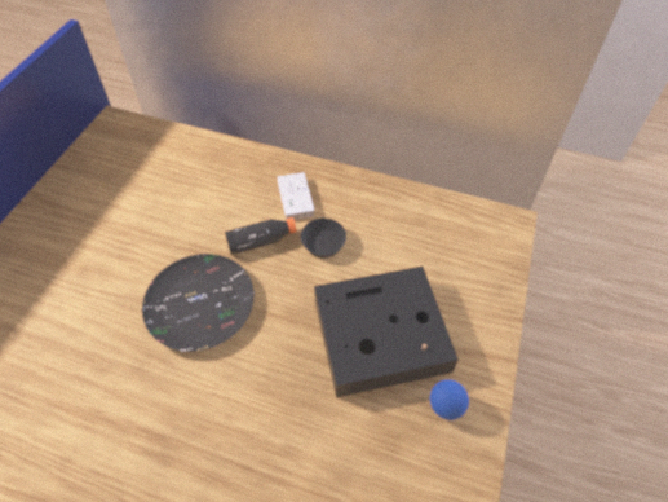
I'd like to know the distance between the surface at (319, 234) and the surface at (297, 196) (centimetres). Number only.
10
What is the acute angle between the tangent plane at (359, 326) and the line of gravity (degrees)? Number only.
90
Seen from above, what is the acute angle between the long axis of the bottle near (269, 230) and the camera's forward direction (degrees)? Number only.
70
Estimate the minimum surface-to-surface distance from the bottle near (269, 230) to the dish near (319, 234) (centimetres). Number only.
1
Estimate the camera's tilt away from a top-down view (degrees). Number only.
35
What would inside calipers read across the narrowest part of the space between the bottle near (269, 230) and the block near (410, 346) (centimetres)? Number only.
14
